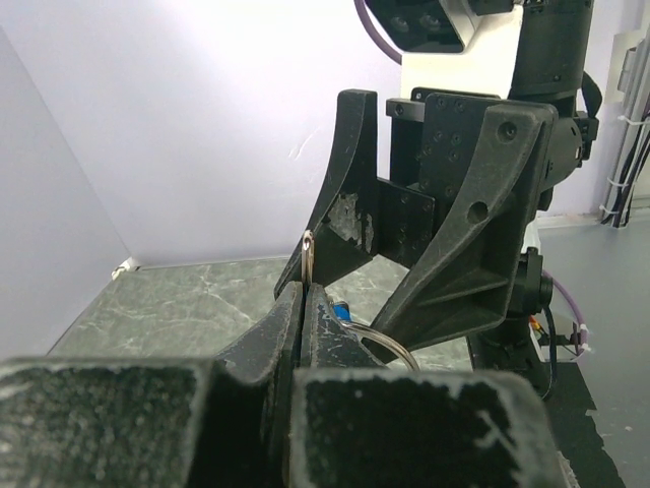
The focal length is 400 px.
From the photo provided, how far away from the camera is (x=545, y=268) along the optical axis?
0.653m

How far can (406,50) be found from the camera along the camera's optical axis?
20.7 centimetres

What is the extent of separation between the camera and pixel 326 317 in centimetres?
11.0

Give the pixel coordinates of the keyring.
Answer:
(391, 341)

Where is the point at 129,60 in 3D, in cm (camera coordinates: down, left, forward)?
(-31.8, 33.3, 67.4)

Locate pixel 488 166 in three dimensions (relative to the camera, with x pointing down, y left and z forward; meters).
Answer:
(-0.032, -0.065, 0.158)

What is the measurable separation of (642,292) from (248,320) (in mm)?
608

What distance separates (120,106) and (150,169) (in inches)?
5.00

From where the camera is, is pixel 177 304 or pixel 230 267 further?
pixel 230 267

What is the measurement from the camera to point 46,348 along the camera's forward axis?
2.373 ft

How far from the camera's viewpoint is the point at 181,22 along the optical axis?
63.1cm

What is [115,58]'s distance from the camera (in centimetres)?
67.4

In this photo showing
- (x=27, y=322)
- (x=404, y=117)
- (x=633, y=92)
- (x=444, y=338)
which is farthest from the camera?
(x=27, y=322)

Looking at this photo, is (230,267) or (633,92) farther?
(230,267)

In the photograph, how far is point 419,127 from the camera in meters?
0.218

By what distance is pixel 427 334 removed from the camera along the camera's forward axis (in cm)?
18.0

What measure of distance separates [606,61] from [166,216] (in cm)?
84.3

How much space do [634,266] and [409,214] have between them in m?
0.595
